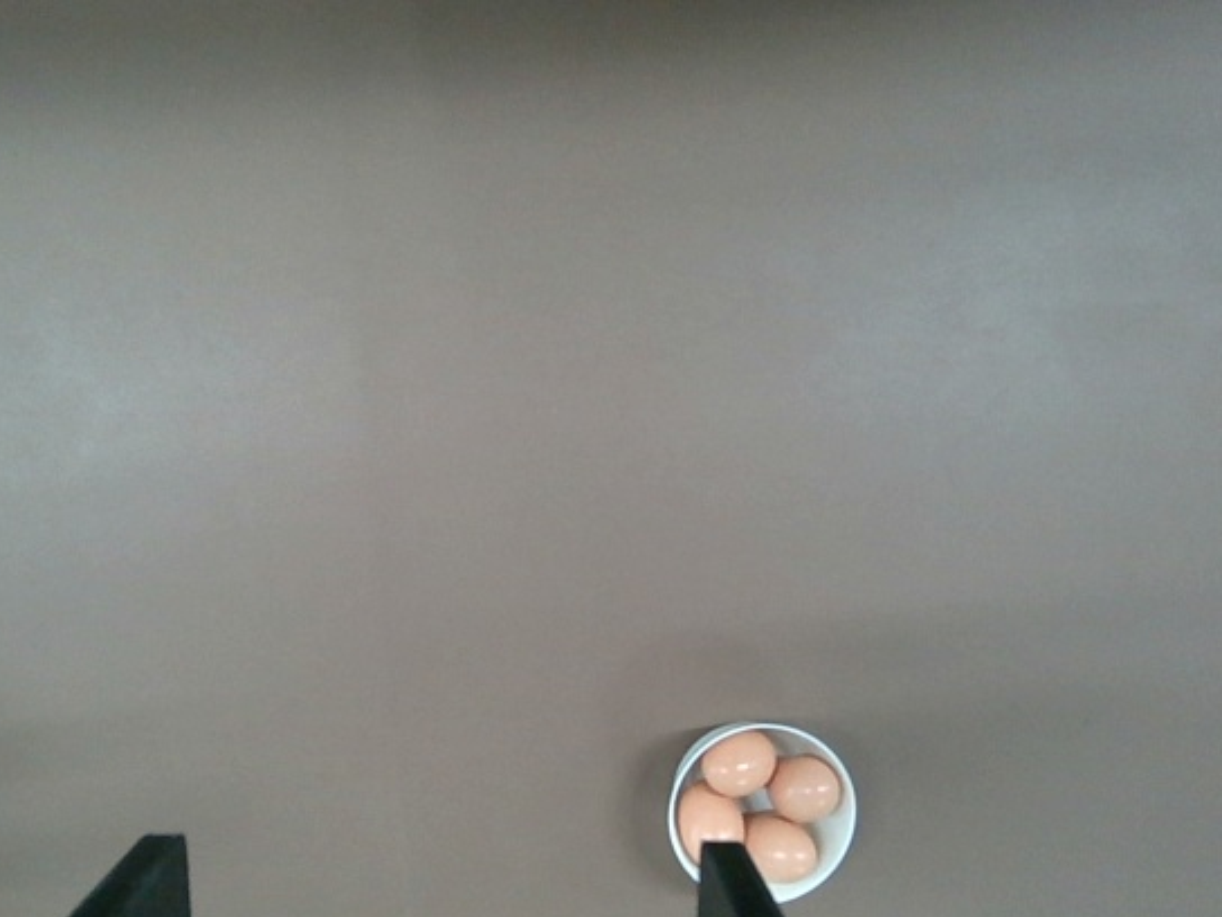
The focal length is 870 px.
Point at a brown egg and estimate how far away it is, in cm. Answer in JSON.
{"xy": [710, 819], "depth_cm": 54.1}
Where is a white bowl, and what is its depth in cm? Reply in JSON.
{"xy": [834, 830], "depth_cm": 54.8}
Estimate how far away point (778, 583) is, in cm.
57.5
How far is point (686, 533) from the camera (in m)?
0.573
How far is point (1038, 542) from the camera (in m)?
0.570
